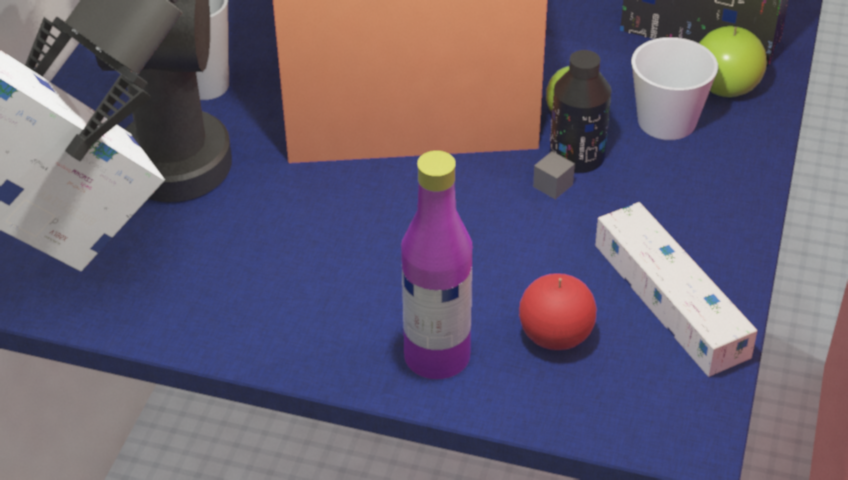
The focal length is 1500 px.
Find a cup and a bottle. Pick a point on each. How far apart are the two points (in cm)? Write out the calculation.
Cup: at (672, 71), depth ~ 159.5 cm
Bottle: at (436, 275), depth ~ 125.2 cm
Gap in the image plane ~ 32.8 cm
Depth gap = 159.5 - 125.2 = 34.3 cm
Distance = sqrt(gap in the image plane**2 + depth gap**2) = sqrt(32.8**2 + 34.3**2) = 47.5 cm
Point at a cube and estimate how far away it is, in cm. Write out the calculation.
Position in the image: (553, 175)
Opposite edges: (543, 192), (563, 158)
Span in pixels = sqrt((563 - 543)**2 + (192 - 158)**2) = 39 px
Real span ~ 4.0 cm
Depth = focal length * real span / span in pixels = 1500 * 4.0 / 39 = 153.8 cm
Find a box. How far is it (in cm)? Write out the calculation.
Position in the image: (675, 289)
Opposite edges: (610, 213), (740, 362)
Span in pixels = sqrt((740 - 610)**2 + (362 - 213)**2) = 198 px
Real span ~ 19.4 cm
Depth = focal length * real span / span in pixels = 1500 * 19.4 / 198 = 147.0 cm
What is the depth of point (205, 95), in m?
1.628
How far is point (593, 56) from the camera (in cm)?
147.7
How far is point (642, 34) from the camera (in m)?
1.704
